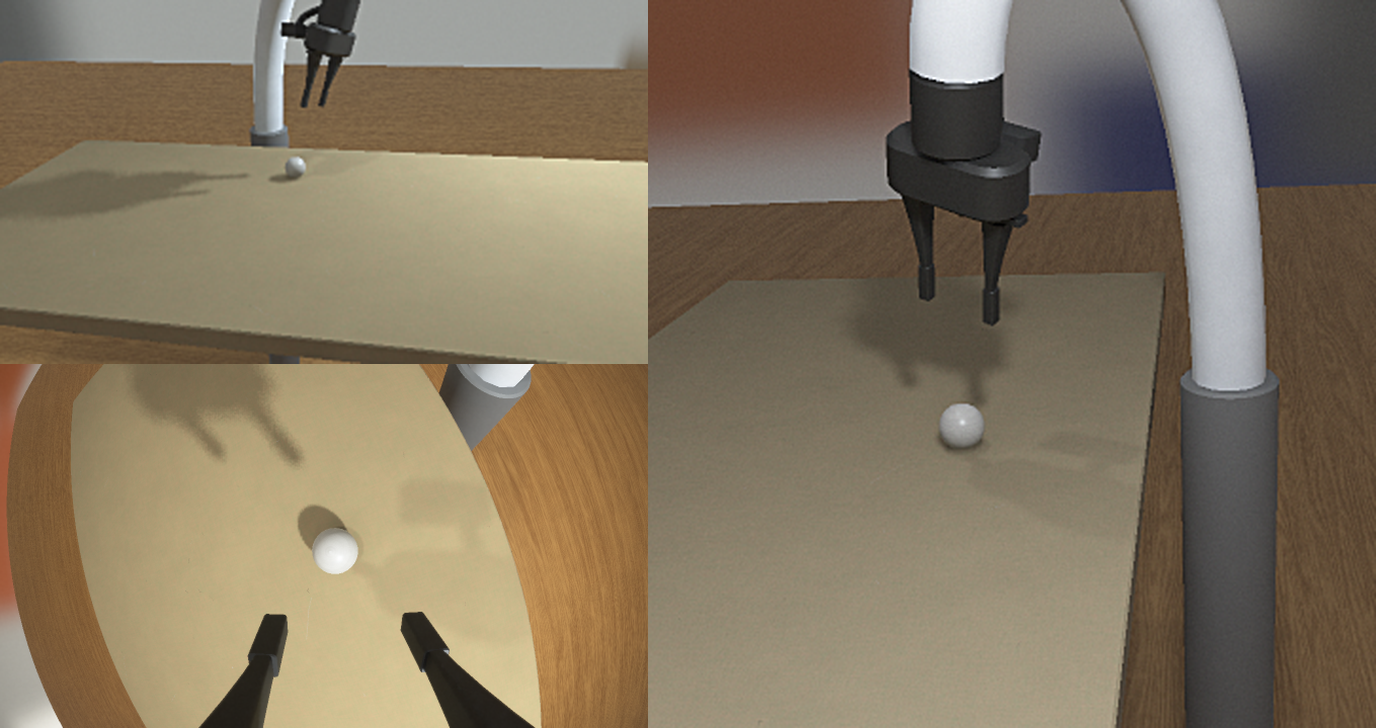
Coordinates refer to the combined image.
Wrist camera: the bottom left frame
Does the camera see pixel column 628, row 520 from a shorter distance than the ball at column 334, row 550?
No.
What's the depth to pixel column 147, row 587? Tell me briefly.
The distance from the camera to pixel column 147, row 587 is 31.5 centimetres.
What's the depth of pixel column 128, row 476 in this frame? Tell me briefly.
Pixel column 128, row 476 lies at roughly 32.0 centimetres from the camera.
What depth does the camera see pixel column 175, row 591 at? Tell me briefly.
From the viewpoint of this photo, pixel column 175, row 591 is 30.2 centimetres away.
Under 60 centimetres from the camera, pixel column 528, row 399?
No.
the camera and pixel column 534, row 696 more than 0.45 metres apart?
No.
